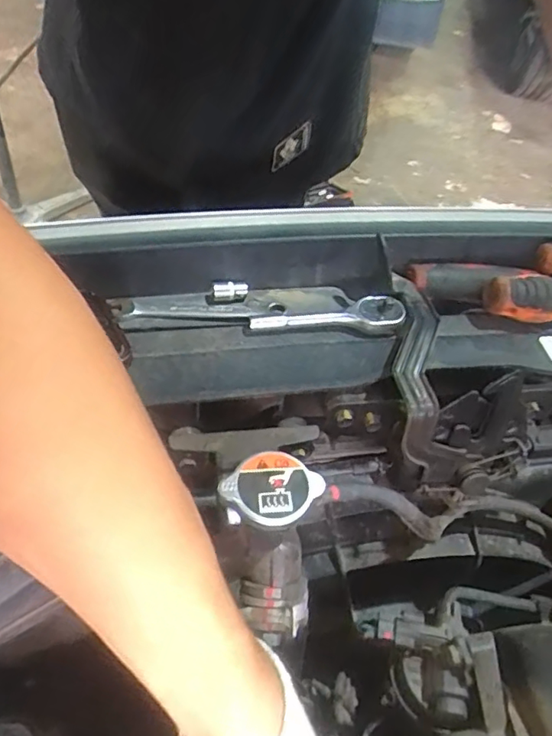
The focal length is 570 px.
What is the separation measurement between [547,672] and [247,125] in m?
0.533

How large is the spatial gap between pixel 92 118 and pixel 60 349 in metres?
0.473

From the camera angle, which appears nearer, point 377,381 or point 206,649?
point 206,649

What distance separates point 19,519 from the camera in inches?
8.80

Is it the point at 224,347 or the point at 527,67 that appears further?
the point at 527,67

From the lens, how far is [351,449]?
43.5 cm

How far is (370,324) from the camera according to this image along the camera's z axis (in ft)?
1.281

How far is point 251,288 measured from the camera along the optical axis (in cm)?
42.2

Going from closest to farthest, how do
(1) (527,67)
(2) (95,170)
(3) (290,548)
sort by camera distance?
(3) (290,548) < (2) (95,170) < (1) (527,67)

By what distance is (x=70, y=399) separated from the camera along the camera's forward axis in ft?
0.723

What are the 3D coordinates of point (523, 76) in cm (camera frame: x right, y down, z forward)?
(99.5, -117.4, 229.3)

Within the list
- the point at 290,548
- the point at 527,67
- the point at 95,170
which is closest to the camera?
the point at 290,548

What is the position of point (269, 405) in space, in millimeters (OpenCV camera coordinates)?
(-4, 24, 362)

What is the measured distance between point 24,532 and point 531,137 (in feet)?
8.444

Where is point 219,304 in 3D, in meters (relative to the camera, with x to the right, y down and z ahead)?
(-0.041, -0.045, 0.409)

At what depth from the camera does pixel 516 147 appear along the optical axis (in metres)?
2.211

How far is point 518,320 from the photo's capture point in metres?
0.412

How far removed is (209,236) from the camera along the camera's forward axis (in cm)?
39.8

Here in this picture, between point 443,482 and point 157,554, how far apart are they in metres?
0.216

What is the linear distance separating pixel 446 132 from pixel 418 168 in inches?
14.02

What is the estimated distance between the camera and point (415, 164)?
208.2 cm

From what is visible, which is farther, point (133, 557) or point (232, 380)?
point (232, 380)

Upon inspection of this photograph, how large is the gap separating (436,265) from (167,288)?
0.651 ft
